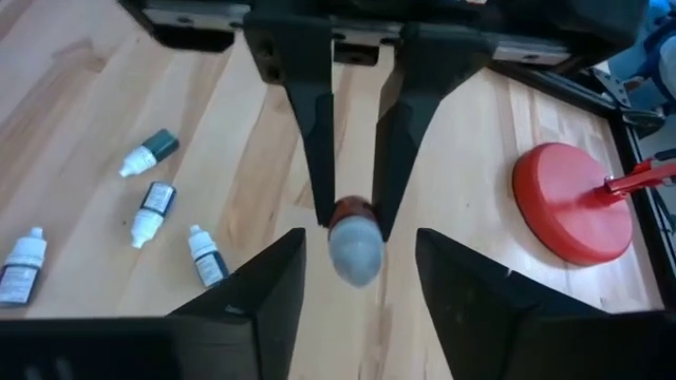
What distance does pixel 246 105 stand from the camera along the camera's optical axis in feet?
1.06

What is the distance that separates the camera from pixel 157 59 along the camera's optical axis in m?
0.31

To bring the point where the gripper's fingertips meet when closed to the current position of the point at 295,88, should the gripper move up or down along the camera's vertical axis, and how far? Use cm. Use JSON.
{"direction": "up", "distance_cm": 5.4}

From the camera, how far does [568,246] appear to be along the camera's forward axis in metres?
0.36

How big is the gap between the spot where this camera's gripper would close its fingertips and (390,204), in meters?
0.03

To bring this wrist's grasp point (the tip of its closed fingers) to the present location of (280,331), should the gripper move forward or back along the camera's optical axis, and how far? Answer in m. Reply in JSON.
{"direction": "back", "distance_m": 0.034}

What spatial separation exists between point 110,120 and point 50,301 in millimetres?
139

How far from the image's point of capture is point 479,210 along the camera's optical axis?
36.1cm

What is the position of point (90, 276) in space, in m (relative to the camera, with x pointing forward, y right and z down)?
(0.226, -0.163, 0.058)

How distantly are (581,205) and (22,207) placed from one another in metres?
0.50

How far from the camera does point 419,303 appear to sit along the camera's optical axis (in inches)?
11.62

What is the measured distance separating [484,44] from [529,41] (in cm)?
3.3

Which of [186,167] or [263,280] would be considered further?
[186,167]

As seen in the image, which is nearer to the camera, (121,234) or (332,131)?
(332,131)

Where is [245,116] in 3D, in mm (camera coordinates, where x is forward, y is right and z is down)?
(317, -84, -66)

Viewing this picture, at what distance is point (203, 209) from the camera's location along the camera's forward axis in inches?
10.60

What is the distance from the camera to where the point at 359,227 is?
0.11 metres

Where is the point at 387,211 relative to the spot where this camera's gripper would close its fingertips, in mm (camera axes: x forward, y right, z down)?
(19, 8, -10)

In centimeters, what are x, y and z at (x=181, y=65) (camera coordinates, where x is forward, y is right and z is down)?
(31.8, -14.4, -11.4)

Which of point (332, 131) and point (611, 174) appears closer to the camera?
point (332, 131)

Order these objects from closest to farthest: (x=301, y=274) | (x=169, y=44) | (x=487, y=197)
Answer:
(x=301, y=274), (x=169, y=44), (x=487, y=197)

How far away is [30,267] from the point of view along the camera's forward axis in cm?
20.6

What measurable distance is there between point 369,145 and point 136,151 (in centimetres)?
20.7

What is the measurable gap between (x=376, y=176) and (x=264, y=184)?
0.18 meters

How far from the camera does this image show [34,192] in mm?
236

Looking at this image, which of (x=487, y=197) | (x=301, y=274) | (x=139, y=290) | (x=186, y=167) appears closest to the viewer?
(x=301, y=274)

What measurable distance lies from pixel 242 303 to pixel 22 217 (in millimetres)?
254
